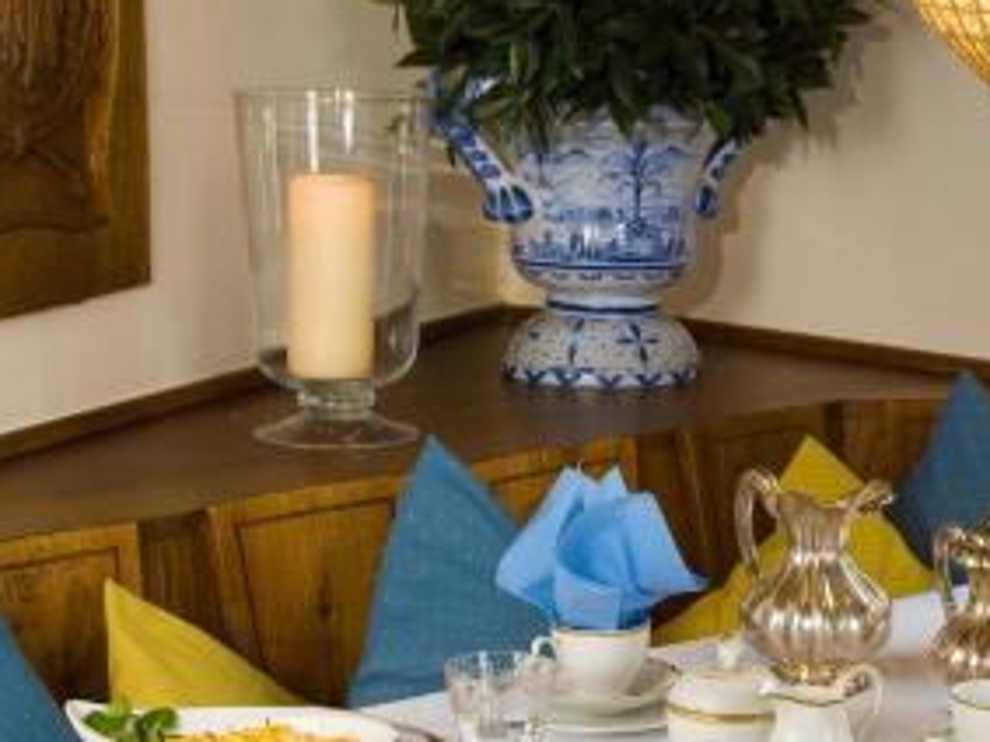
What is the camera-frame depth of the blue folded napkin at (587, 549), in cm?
275.8
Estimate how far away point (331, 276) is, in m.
3.54
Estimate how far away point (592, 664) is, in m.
2.63
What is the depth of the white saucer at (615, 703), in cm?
263.1
